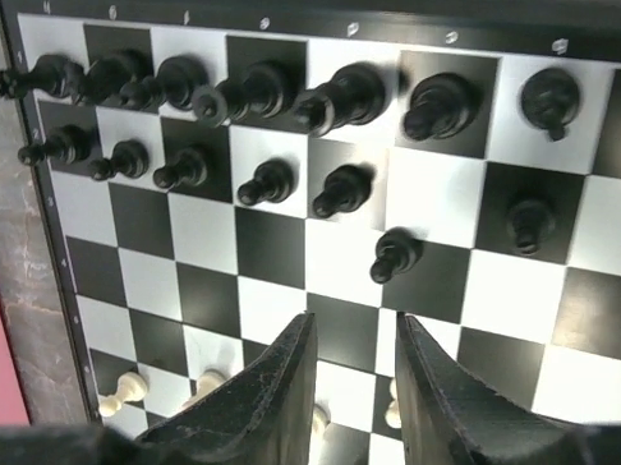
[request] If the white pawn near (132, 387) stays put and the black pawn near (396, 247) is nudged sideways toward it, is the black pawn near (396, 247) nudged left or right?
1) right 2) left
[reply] 2
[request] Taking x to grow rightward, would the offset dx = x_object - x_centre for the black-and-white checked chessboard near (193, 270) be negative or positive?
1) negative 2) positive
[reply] 1
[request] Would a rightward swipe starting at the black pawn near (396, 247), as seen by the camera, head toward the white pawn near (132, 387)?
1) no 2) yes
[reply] 1
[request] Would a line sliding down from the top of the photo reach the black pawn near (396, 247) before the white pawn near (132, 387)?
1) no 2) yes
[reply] 2
